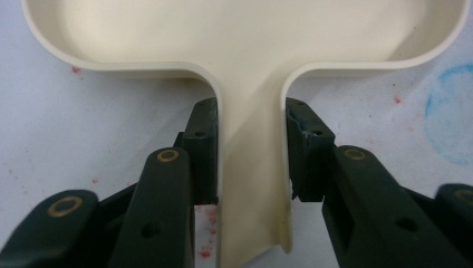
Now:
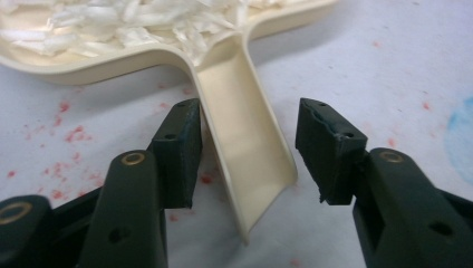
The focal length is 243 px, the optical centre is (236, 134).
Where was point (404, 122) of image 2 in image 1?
[378, 126]
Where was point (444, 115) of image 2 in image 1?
[419, 102]
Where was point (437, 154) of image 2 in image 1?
[419, 147]
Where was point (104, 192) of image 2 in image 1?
on the gripper
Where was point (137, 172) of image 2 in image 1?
on the gripper
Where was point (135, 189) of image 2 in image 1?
on the gripper
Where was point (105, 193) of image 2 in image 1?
on the gripper
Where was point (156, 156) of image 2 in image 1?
on the gripper
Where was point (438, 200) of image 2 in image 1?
on the gripper
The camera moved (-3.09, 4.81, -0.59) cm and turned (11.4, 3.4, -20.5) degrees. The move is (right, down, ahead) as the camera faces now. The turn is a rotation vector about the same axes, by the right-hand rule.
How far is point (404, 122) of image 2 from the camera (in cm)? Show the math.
In image 1: (378, 126)
Lens distortion: small
With the camera's turn undone = (378, 126) rotated by (-11.4, -3.4, 20.5) degrees = (349, 221)
Disparity in y = 221 − 122 = 99 px
Pixels from centre = 221 − 134 = 87 px
Depth = (focal length × move down − pixels from centre × move ahead) ÷ disparity = (243 × 4.81 − 87 × (-0.59)) ÷ 99 = (1168.83 − (-51.33)) ÷ 99 = 1220.16 ÷ 99 = 12.3 cm
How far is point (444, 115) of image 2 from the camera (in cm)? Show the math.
In image 1: (419, 102)
Lens distortion: small
With the camera's turn undone = (419, 102) rotated by (-11.4, -3.4, 20.5) degrees = (392, 212)
Disparity in y = 212 − 115 = 97 px
Pixels from centre = 212 − 134 = 78 px
Depth = (focal length × move down − pixels from centre × move ahead) ÷ disparity = (243 × 4.81 − 78 × (-0.59)) ÷ 97 = (1168.83 − (-46.02)) ÷ 97 = 1214.85 ÷ 97 = 12.5 cm
